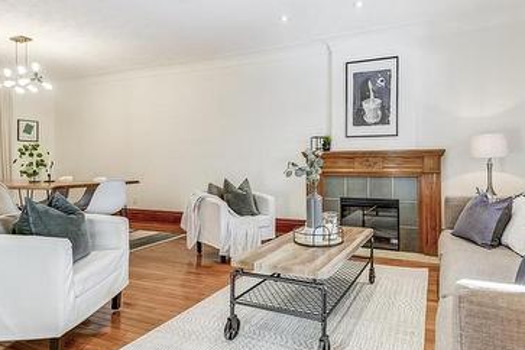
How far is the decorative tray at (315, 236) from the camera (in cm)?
246.1
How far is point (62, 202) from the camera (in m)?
2.236
